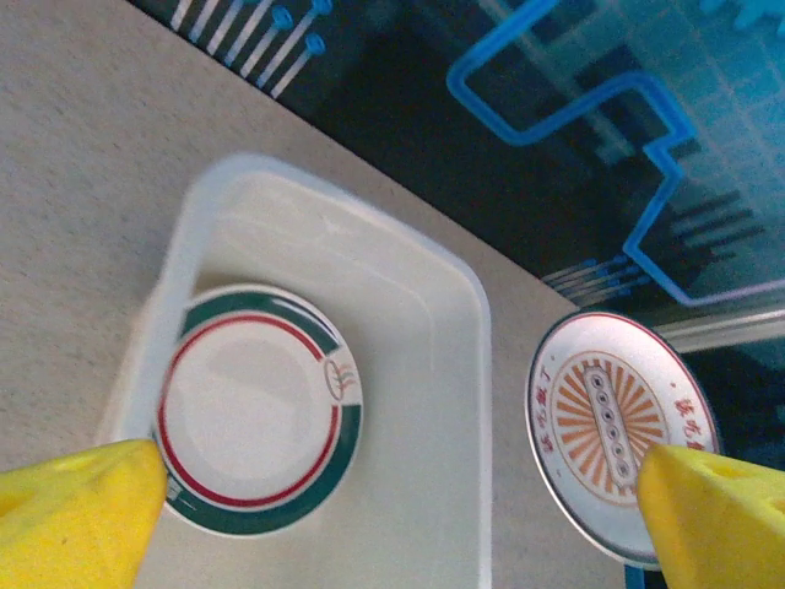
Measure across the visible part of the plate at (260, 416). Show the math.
Actual span ≈ 17.9 cm
Edges: (230, 534), (290, 293)
Span in pixels = √((290 − 230)² + (534 − 293)²) = 248 px
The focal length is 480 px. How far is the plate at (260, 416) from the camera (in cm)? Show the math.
Distance from the camera = focal length × actual span ÷ span in pixels = 480 × 17.9 ÷ 248 = 34.6 cm
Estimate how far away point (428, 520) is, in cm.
33.3
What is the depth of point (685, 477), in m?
0.079
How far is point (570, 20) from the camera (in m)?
0.410
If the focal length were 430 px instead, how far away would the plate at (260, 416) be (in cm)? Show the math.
Distance from the camera = focal length × actual span ÷ span in pixels = 430 × 17.9 ÷ 248 = 31.0 cm
